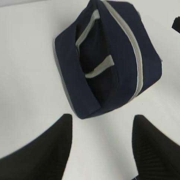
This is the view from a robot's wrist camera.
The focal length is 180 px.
Q1. camera to the surface at <82, 122> longer than camera to the bag at <108, 56>? True or false?
A1. true

Q2. camera to the surface at <34, 86> longer than camera to the surface at <153, 97>? True or false?
A2. false

Q3. camera to the surface at <156, 79> longer than camera to the surface at <32, 147>? True or false?
A3. true

Q4. Estimate how far from the lens the surface at <120, 170> is.
A4. about 474 millimeters

Q5. Estimate how far from the lens the surface at <103, 161> is.
A5. about 471 millimeters

